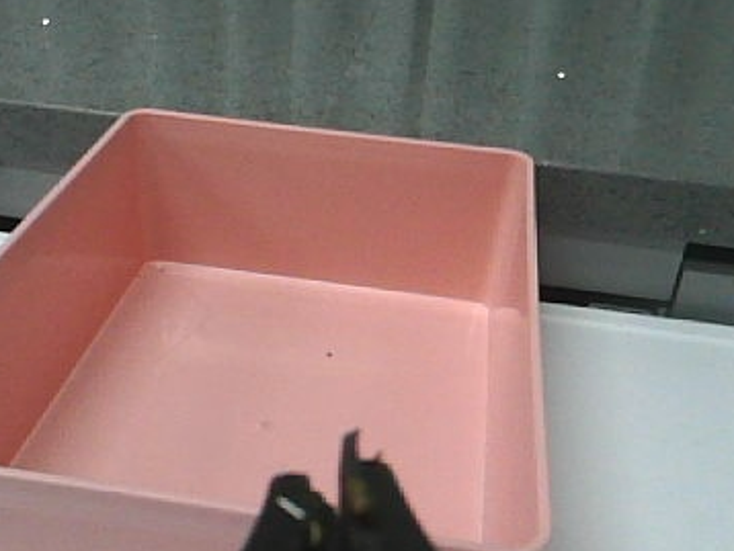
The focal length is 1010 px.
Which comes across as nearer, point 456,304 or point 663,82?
point 456,304

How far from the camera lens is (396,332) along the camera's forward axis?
1.906ft

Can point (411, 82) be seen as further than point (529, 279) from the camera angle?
Yes

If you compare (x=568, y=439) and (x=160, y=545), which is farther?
(x=568, y=439)

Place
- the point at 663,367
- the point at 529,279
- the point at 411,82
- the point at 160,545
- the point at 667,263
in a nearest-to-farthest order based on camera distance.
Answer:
the point at 160,545 < the point at 529,279 < the point at 663,367 < the point at 667,263 < the point at 411,82

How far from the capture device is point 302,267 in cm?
61.8

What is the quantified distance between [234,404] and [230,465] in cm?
4.8

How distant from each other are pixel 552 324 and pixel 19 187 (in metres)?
0.345

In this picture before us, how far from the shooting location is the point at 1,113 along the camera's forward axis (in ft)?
1.992

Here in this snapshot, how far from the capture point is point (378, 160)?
0.576m

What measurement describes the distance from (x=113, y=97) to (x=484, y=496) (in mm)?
340

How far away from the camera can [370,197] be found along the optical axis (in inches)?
23.14

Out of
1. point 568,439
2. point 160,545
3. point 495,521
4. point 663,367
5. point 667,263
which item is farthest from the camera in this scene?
point 667,263

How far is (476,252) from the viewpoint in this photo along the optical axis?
1.965ft

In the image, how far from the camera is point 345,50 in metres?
0.739

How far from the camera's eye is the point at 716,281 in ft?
2.029

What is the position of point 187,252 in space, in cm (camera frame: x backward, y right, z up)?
(-62.3, -11.2, 1.4)

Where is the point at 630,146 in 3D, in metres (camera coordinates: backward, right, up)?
(-0.619, 0.158, 0.078)

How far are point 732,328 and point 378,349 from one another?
8.64 inches

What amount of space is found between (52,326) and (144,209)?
0.132m

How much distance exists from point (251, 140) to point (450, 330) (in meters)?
0.159

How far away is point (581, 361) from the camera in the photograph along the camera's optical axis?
0.578 meters

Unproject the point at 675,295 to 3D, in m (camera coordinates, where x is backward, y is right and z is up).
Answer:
(-0.628, 0.187, -0.012)
